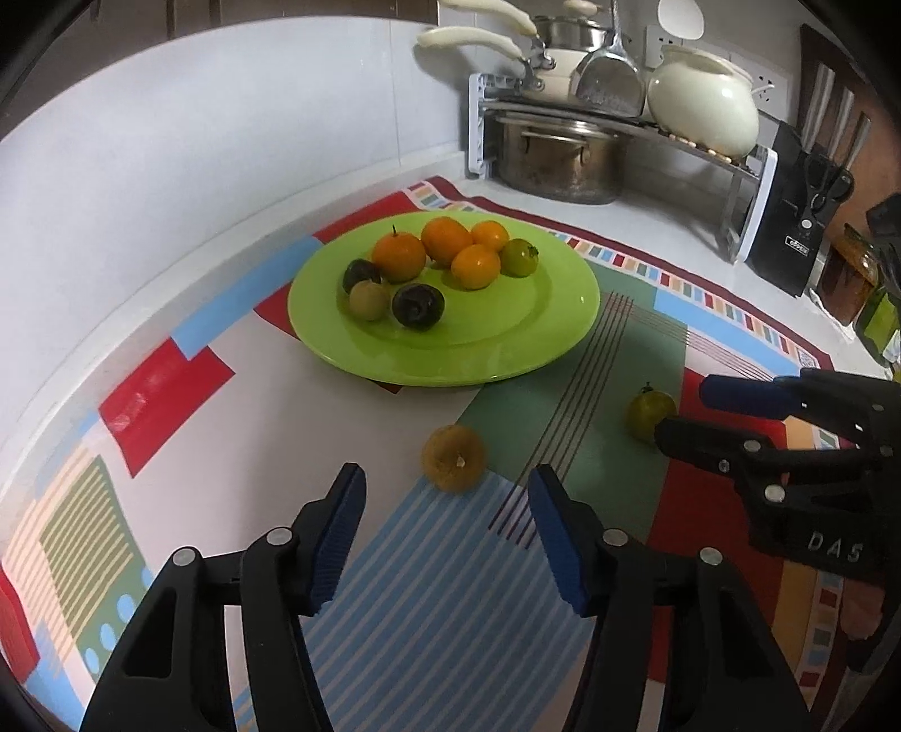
With the gripper fingers opening to 1.4 centimeters, is the rough yellow-brown fruit @ <454, 458> narrow enough to fit between them? Return a boolean. Answer: False
Imagine sliding the lime-green plate @ <451, 349> to where the rough yellow-brown fruit @ <454, 458> is: how far left/right, up/down and forward/back does it go, by the camera's axes? Answer: Right by 0.1 centimeters, then down by 4.9 centimeters, then back by 5.6 centimeters.
